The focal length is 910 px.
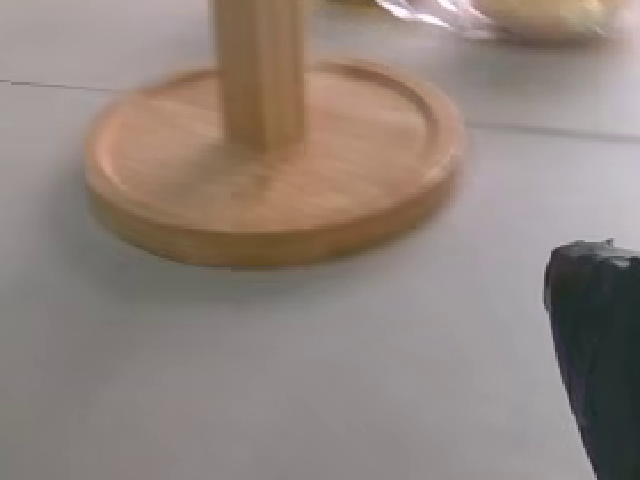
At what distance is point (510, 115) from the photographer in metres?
0.34

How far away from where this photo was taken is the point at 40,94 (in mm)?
358

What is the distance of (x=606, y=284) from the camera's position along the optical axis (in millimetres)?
97

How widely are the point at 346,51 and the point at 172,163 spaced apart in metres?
0.13

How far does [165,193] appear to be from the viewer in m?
0.27

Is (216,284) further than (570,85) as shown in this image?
No

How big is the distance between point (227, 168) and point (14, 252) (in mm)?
71

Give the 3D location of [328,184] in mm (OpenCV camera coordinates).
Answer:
(2, -17, 277)

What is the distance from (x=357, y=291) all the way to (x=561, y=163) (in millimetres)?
95

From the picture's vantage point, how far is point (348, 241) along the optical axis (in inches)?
10.37

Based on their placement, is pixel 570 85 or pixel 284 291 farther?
pixel 570 85

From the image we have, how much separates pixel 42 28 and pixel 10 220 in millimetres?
175

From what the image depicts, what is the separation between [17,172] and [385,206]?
0.13m

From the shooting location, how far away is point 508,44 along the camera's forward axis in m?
0.39

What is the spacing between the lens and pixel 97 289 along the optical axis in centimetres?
25.1

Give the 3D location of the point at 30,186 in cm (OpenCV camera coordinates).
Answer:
(-9.9, -1.8, 29.9)

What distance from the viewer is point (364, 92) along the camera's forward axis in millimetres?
334

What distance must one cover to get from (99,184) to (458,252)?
109mm

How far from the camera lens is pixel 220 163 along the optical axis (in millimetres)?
286

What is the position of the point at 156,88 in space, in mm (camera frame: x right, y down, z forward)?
(-61, -57, 333)

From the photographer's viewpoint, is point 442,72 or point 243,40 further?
point 442,72
